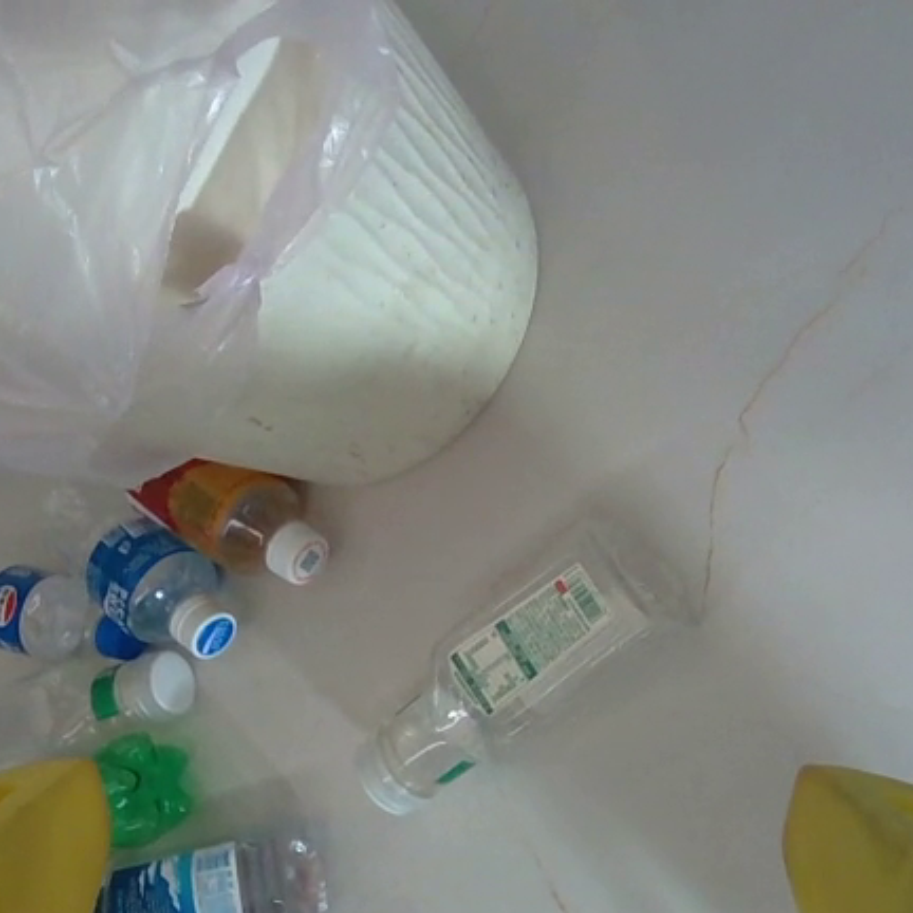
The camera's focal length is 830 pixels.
### Which direction, left or right from the camera's perspective, does the green-labelled bottle located at (514, 656) travel if someone pushes it directly away from the orange-labelled bottle located at (239, 512)?
[1] left
[2] right
[2]

### To narrow the gap between the orange-labelled bottle located at (239, 512) and the green-labelled bottle located at (514, 656) by nudging only the green-labelled bottle located at (514, 656), which side of the green-labelled bottle located at (514, 656) do you touch, left or right, in the camera's view?
[1] left
[2] right
[2]

